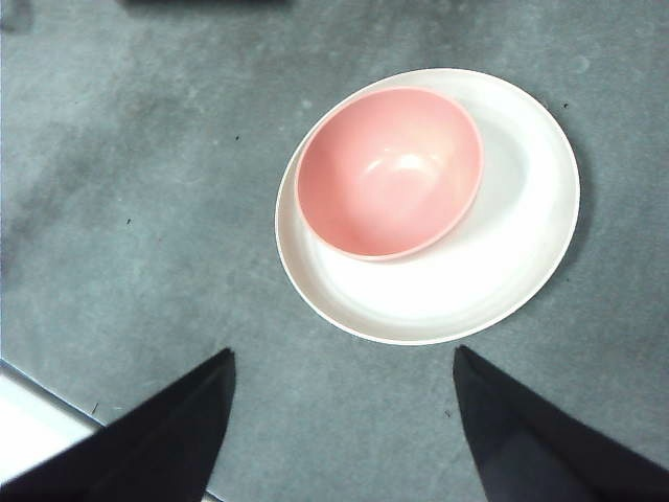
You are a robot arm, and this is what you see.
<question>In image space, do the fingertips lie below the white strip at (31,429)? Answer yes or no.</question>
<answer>No.</answer>
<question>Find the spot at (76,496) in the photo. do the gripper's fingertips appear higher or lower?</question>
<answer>The gripper's fingertips are higher in the photo.</answer>
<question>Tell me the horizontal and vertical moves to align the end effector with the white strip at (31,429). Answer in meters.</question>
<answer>0.245 m left and 0.193 m down in the end effector's frame.</answer>
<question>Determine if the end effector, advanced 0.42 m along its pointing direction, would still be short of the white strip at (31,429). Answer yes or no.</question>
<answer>no</answer>
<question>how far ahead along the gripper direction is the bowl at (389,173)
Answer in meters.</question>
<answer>0.246 m along the approach axis.</answer>
